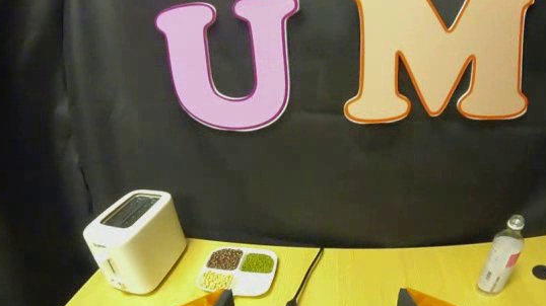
Can you see whether the spot at 56,133 or the spot at 143,294 is farther from the camera?
Answer:
The spot at 56,133
Is it more than 1000 mm from the camera to the spot at 280,229? Yes or no?
Answer:
No
Is the spot at 381,102 less than 800 mm from the camera? Yes or no?
Answer:
Yes
what depth is the spot at 499,193 at
[mm] No need to be exact.
Answer:
527 mm
Can you tell if the spot at 208,291 is more than 400 mm away from the camera? Yes or no?
Answer:
Yes
Need depth of the spot at 331,188 from the camera. [mm] No need to be exact.
Answer:
610 mm
Tell me how far it is between the spot at 499,193 and the spot at 381,102. [mm] No need to be exact.
Answer:
329 mm
